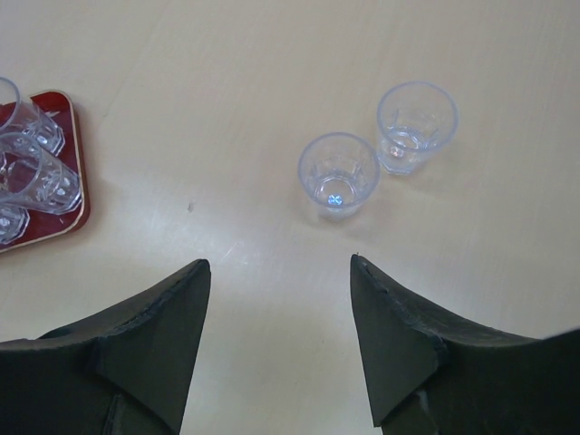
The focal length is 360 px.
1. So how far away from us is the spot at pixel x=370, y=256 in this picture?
Approx. 32.8 cm.
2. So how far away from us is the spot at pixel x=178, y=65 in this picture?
Approx. 40.1 cm.
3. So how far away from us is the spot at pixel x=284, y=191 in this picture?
Approx. 35.1 cm.
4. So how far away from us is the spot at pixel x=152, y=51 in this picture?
Approx. 40.9 cm.
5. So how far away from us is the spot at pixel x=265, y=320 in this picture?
Approx. 32.1 cm.
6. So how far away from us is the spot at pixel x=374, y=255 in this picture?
Approx. 32.8 cm.
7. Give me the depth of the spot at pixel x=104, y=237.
Approx. 35.5 cm.
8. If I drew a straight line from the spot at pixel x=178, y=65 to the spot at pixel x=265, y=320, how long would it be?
Approx. 29.4 cm.
